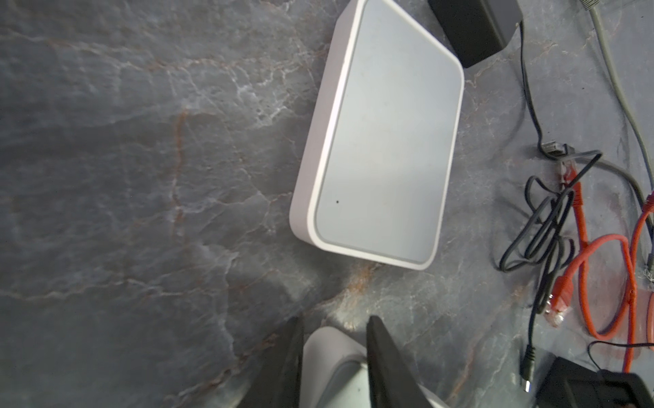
For the black adapter at pixel (478, 23) versus the black plug at pixel (530, 353) in the camera frame, the vertical direction is up.
With the camera unmoved, the horizontal direction the black adapter at pixel (478, 23) must move in to be centred is left.
From the camera's view, the black plug at pixel (530, 353) is located, with respect to the hand, on the right.
